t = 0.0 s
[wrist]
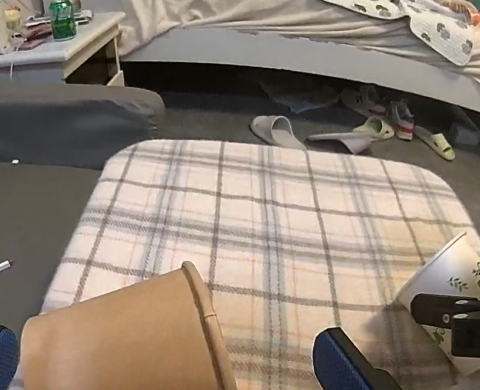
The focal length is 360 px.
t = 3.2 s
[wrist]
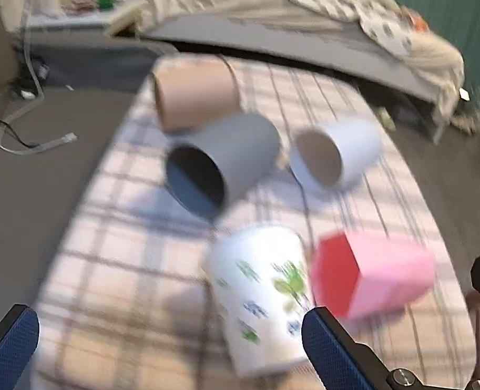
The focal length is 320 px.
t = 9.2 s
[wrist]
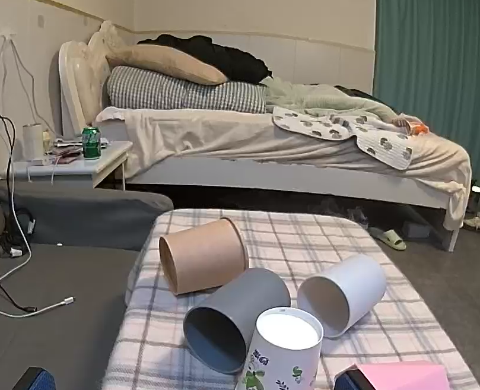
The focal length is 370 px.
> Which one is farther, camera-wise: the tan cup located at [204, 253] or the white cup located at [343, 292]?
the tan cup
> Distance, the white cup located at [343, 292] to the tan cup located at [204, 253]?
16.1 cm
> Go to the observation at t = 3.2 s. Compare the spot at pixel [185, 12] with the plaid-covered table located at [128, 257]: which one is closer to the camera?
the plaid-covered table located at [128, 257]
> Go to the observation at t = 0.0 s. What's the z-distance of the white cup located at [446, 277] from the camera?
20.2 cm
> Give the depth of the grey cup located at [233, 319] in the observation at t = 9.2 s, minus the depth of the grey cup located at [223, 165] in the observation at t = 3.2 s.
4.6 cm
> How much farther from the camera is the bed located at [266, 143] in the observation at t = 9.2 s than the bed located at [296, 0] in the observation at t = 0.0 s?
51.5 cm
